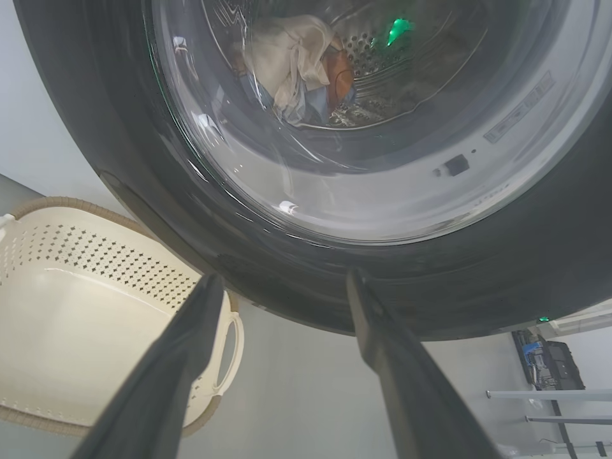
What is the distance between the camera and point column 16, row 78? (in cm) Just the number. 26.7
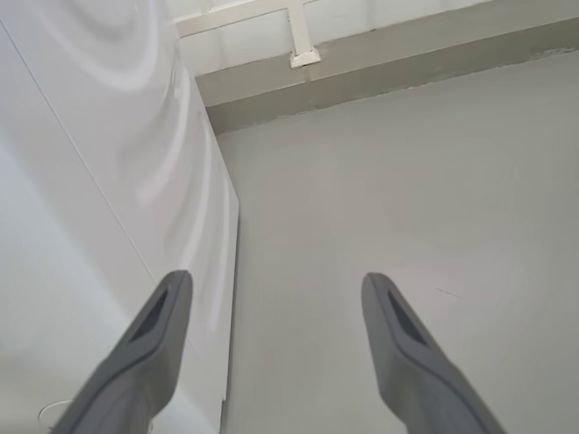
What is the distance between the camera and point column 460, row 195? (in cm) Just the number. 63.3
